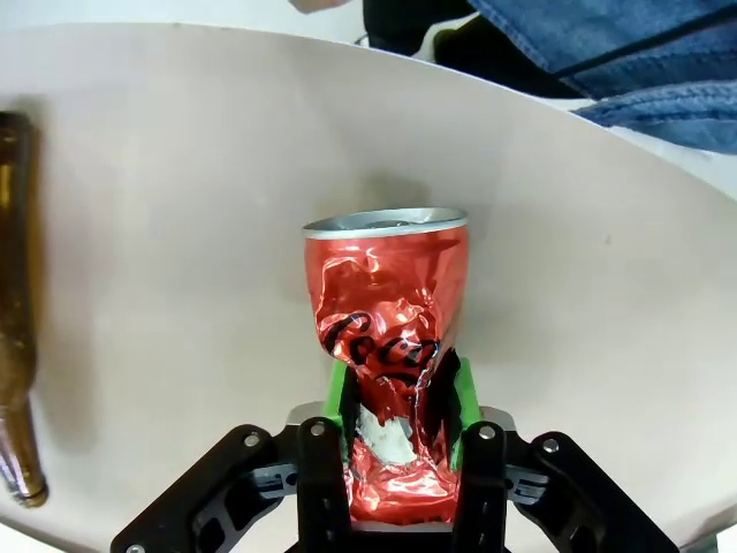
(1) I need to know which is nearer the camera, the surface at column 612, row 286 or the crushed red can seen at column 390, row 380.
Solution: The crushed red can seen at column 390, row 380 is the nearer one.
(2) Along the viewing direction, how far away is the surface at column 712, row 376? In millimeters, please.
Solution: Looks like 214 millimeters.
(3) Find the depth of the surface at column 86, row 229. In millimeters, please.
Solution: Looks like 142 millimeters.
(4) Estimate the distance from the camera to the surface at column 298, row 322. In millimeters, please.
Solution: The surface at column 298, row 322 sits about 166 millimeters away.
